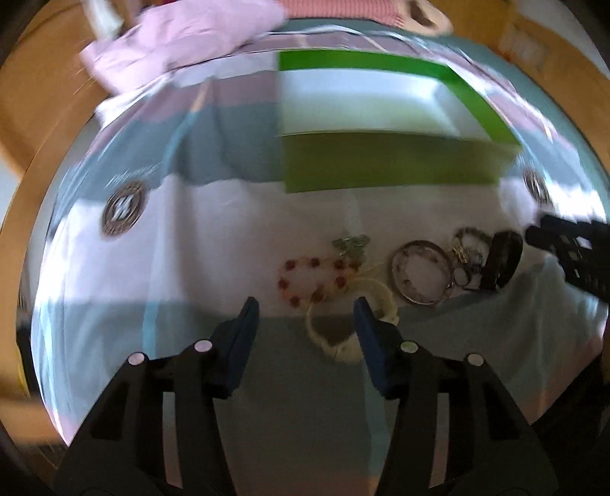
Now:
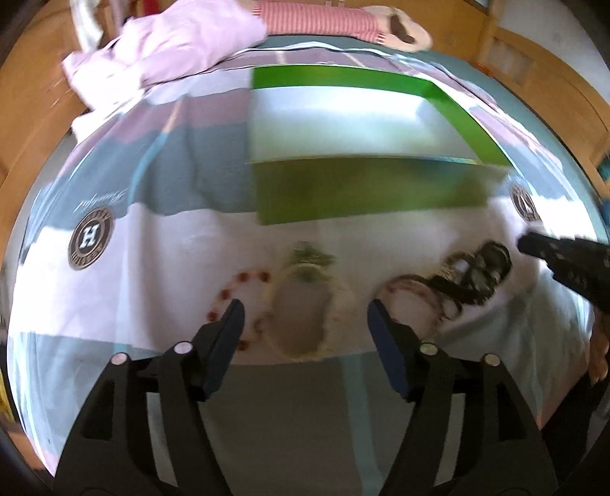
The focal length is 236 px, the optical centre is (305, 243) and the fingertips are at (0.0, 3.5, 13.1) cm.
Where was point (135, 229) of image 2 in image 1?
[169, 197]
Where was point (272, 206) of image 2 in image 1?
[299, 175]
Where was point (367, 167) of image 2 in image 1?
[387, 143]
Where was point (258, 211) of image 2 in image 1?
[285, 180]
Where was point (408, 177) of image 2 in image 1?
[425, 153]
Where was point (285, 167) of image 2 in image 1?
[312, 140]
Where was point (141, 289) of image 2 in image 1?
[175, 250]
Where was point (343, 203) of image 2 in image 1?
[363, 175]
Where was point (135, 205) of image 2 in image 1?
[170, 176]
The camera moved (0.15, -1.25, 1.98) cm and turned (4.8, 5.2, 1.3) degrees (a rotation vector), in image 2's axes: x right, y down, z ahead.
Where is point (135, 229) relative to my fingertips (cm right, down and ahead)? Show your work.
Match in image 1: (169, 197)
Lens distortion: too large to triangulate
Depth by eye ≈ 17.1 cm
Right of the camera ≈ -15.3 cm
Down from the camera ≈ -1.3 cm
From the fingertips = (right, down, depth) − fingertips = (-15.3, -1.3, 17.1) − (0.0, 3.5, 13.1) = (-15.3, -4.8, 4.0) cm
Between the fingers? no
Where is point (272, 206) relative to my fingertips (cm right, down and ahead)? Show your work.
Match in image 1: (299, 175)
Lens distortion: too large to triangulate
Depth by eye ≈ 17.7 cm
Right of the camera = (x − centre x) × depth ÷ focal length = (272 − 305) × 17.7 ÷ 236 = -2.5 cm
Down from the camera = (y − centre y) × depth ÷ focal length = (206 − 243) × 17.7 ÷ 236 = -2.8 cm
From the fingertips = (right, down, depth) − fingertips = (-2.5, -2.8, 17.7) − (0.0, 3.5, 13.1) = (-2.5, -6.3, 4.6) cm
Between the fingers? no
